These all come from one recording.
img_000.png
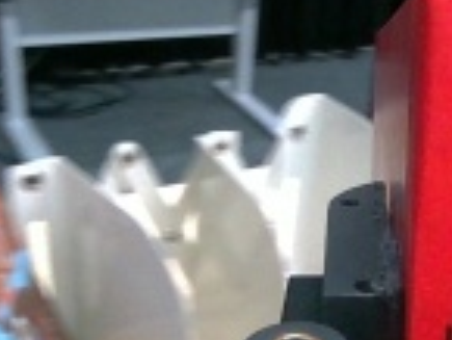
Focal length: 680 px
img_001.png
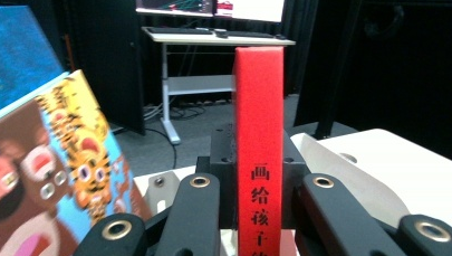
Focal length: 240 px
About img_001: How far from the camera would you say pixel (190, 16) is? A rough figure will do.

1.8 metres

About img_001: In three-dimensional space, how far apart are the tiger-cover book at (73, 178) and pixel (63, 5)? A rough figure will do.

1.8 metres

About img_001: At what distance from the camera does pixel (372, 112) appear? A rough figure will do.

1.6 metres

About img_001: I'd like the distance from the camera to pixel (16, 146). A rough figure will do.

0.1 metres

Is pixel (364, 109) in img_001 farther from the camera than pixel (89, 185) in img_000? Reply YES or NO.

YES

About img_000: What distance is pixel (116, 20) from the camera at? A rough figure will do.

2.2 metres

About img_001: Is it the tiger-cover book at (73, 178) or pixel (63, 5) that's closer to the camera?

The tiger-cover book at (73, 178)

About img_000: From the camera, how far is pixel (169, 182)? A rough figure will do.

1.9 metres

